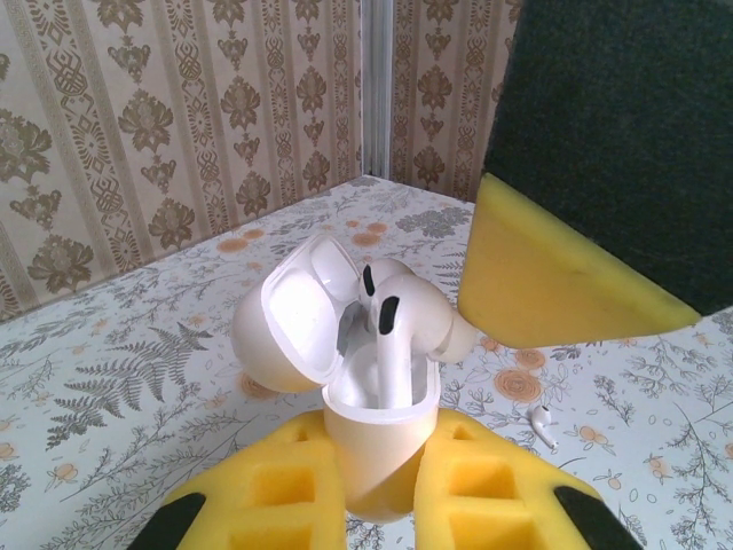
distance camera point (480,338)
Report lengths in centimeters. 43.8
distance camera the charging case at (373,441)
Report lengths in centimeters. 7.3
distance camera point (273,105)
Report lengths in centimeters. 68.0
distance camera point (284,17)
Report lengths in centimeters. 64.6
